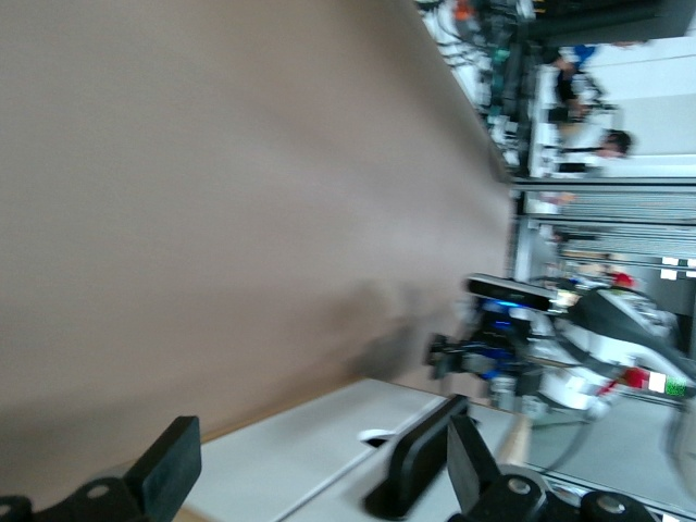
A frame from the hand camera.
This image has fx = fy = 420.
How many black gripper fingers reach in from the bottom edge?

Two

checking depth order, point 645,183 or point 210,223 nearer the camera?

Point 210,223

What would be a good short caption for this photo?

Sideways view of a robotics lab

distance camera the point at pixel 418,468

28.1 centimetres

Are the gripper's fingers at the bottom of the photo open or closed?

Open

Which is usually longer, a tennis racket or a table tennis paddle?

A tennis racket is usually longer than a table tennis paddle.

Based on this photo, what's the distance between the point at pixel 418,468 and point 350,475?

5.8 centimetres

